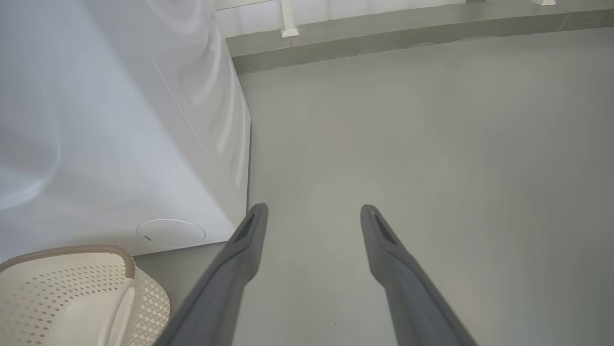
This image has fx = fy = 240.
Checking: how far is the surface at x=312, y=52 from my camera right now (meters)?
Answer:
Approx. 0.961 metres.
The surface at x=542, y=193 nearer to the lens than the surface at x=234, y=22? Write 1 for yes and 0 for no.
Answer:
1
How far is the surface at x=313, y=57 from me, looking through this camera (meters)?
Answer:
Approx. 0.977 metres.
